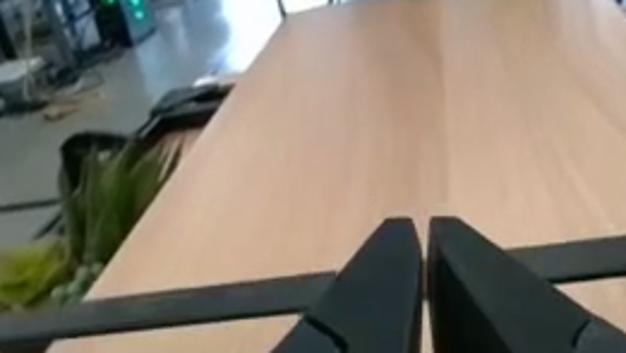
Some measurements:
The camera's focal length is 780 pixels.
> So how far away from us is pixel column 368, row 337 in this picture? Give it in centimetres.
It's 7.1 centimetres away.
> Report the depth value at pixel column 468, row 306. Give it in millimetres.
Estimated at 80 millimetres.
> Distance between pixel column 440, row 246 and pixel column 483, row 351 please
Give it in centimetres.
~2.1 centimetres
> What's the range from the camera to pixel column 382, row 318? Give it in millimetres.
Roughly 75 millimetres.
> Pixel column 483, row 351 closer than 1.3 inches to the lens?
No.
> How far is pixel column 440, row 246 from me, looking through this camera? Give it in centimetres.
9.5 centimetres.
